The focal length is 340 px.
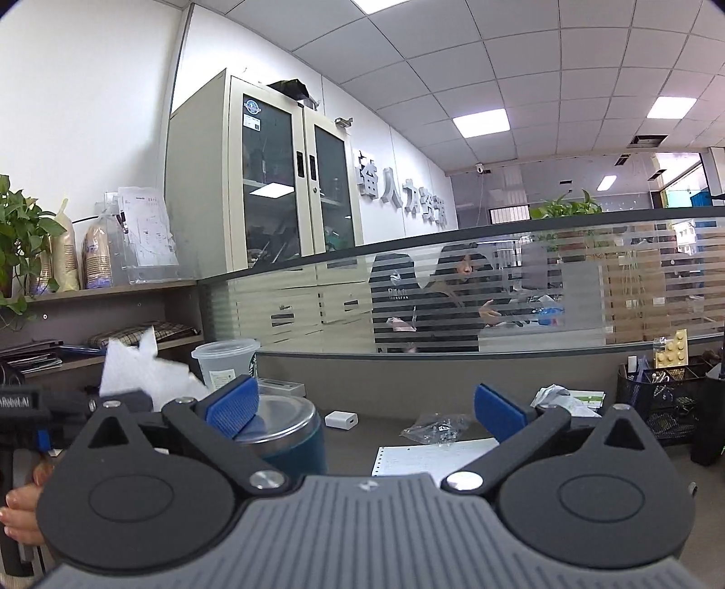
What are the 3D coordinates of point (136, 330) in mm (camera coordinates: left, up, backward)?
(648, -81, -788)

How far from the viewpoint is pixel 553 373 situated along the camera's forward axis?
471mm

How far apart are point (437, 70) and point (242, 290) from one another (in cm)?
232.0

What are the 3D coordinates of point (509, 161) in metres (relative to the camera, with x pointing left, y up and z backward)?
(-2.051, 2.014, -4.222)

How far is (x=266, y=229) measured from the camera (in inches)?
41.24

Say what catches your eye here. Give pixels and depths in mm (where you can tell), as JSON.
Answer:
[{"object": "container", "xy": [290, 431], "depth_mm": 117}, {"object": "crumpled plastic bag", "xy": [435, 428], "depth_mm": 521}, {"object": "clear plastic cup", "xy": [227, 363]}, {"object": "desk", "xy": [381, 422], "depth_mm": 612}]

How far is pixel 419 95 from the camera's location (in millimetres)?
2492

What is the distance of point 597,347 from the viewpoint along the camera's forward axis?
17.11 inches

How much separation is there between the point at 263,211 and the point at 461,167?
4.195 metres

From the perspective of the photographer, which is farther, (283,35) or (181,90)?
(283,35)

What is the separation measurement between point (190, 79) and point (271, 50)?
751mm

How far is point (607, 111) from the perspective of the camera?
94.28 inches

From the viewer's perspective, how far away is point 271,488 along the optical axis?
0.172 feet

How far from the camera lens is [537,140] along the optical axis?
343.4 centimetres

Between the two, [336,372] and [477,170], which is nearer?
[336,372]

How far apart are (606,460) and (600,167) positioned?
5365mm

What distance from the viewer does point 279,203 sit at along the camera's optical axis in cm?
109.5

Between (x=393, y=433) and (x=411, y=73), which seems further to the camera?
(x=411, y=73)
